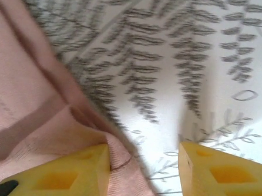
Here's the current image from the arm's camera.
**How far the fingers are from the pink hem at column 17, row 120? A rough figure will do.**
2 in

